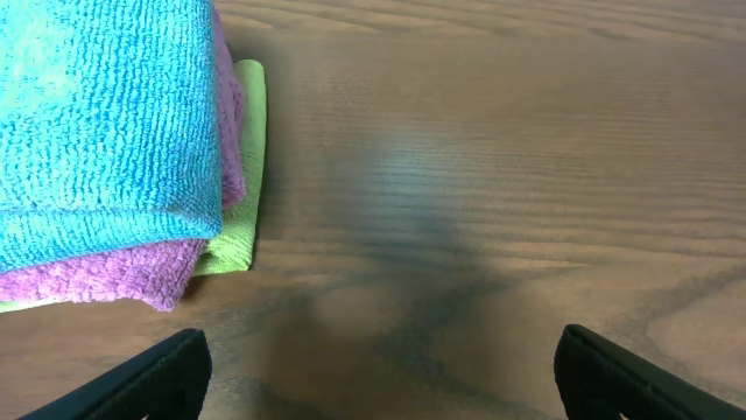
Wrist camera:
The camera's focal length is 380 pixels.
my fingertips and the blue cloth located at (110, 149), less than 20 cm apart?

yes

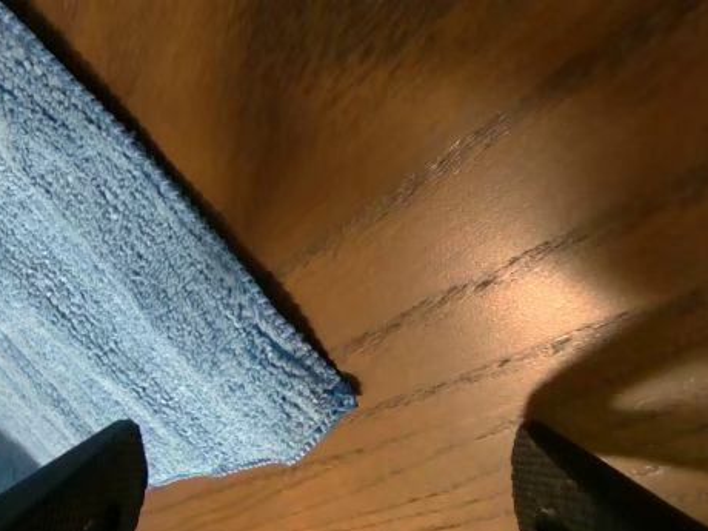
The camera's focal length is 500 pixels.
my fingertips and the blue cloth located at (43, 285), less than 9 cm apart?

no

